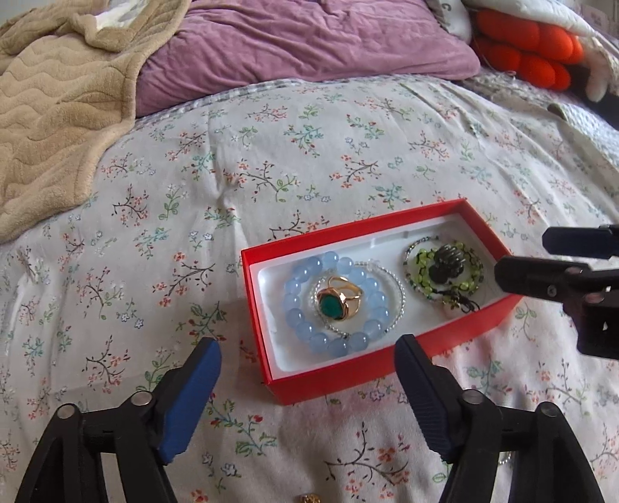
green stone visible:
Yes.
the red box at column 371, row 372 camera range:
6.2 inches.
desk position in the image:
No desk visible.
